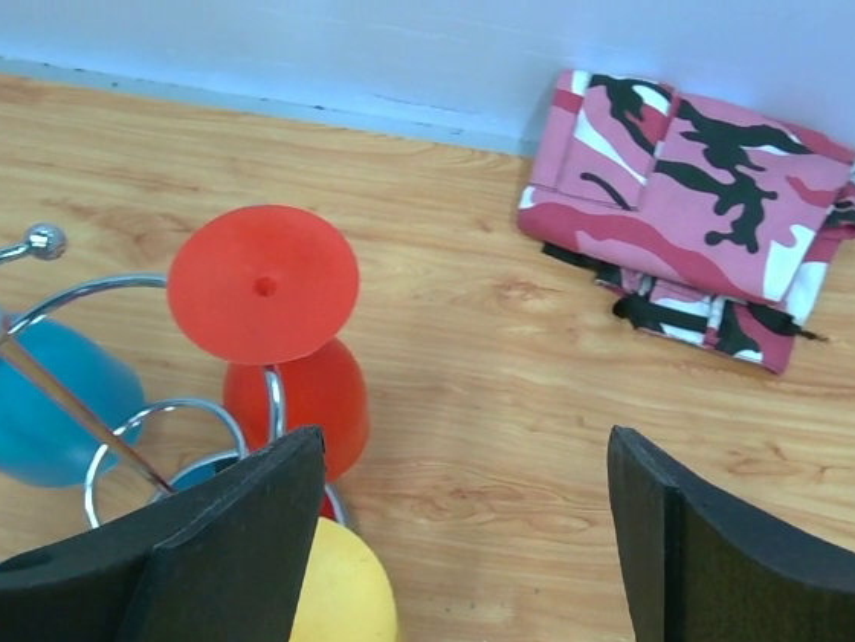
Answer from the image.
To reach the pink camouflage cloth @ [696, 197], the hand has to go right.
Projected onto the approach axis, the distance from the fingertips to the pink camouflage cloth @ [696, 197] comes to 14.3 inches.
